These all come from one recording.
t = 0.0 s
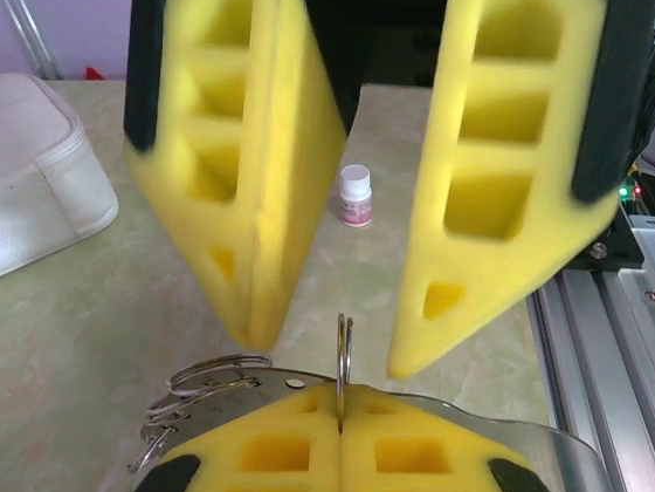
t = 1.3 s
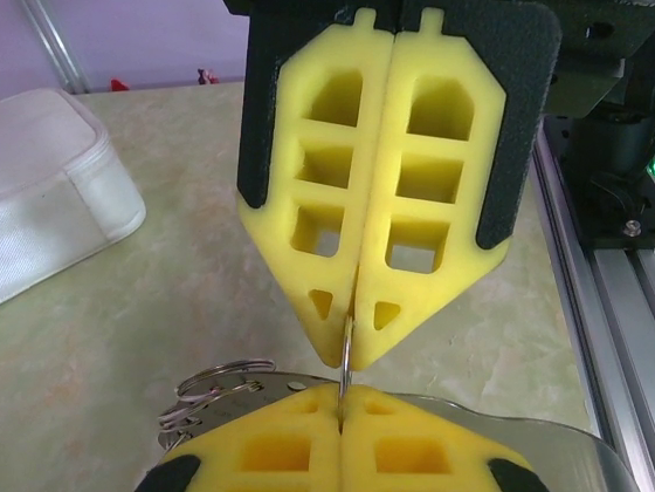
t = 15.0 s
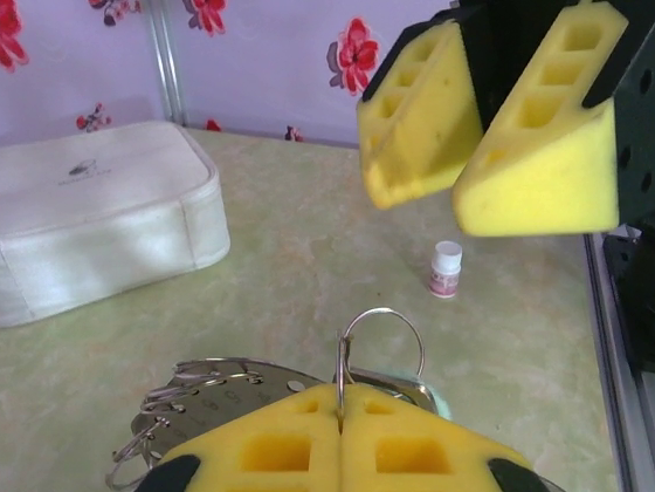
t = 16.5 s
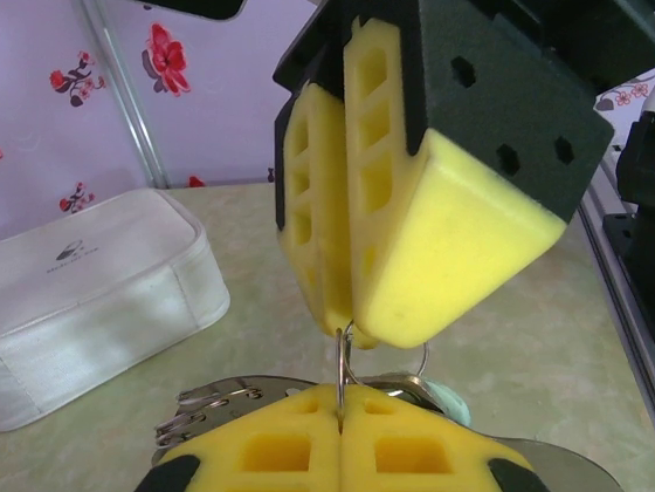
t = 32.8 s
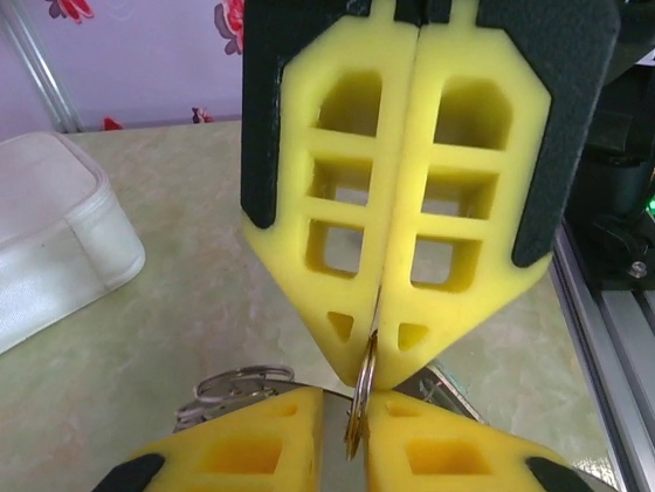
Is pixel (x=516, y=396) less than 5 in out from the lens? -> No
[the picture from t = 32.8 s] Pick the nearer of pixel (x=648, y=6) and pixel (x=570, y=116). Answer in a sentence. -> Looking at pixel (x=648, y=6) and pixel (x=570, y=116), what sits nearer the lens is pixel (x=570, y=116).
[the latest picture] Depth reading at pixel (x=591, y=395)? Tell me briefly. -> The z-distance from the camera to pixel (x=591, y=395) is 11.5 in.
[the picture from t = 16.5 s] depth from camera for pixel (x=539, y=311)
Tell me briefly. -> Measured from the camera, pixel (x=539, y=311) is 16.4 in away.
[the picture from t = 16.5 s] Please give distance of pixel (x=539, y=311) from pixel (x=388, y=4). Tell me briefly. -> The 3D distance between pixel (x=539, y=311) and pixel (x=388, y=4) comes to 15.4 in.
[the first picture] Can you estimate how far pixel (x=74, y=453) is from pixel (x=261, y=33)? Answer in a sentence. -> Taking depth into account, pixel (x=261, y=33) and pixel (x=74, y=453) are 12.0 in apart.
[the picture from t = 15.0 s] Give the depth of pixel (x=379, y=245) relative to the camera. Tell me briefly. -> From the lens, pixel (x=379, y=245) is about 20.9 in away.
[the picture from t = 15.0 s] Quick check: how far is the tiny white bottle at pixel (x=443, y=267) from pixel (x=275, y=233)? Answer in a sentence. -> The 3D distance between the tiny white bottle at pixel (x=443, y=267) and pixel (x=275, y=233) comes to 8.4 in.
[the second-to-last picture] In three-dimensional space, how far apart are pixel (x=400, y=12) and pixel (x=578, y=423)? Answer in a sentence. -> In the real scene, pixel (x=400, y=12) and pixel (x=578, y=423) are separated by 13.1 in, point to point.
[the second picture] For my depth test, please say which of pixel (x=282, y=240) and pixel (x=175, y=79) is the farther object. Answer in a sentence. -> Of the pair pixel (x=282, y=240) and pixel (x=175, y=79), the one farther out is pixel (x=175, y=79).
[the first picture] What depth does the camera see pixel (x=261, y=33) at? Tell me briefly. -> The distance between the lens and pixel (x=261, y=33) is 2.6 in.
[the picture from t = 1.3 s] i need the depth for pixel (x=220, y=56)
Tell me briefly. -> The depth of pixel (x=220, y=56) is 29.3 in.
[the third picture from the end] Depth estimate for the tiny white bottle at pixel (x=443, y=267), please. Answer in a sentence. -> Judging by eye, the tiny white bottle at pixel (x=443, y=267) is 17.2 in from the camera.
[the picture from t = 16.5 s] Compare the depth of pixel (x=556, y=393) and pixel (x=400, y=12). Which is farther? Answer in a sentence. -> As for pixel (x=556, y=393) and pixel (x=400, y=12), the farther away is pixel (x=556, y=393).
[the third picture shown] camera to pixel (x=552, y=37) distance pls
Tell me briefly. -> Pixel (x=552, y=37) lies at roughly 4.6 in from the camera.
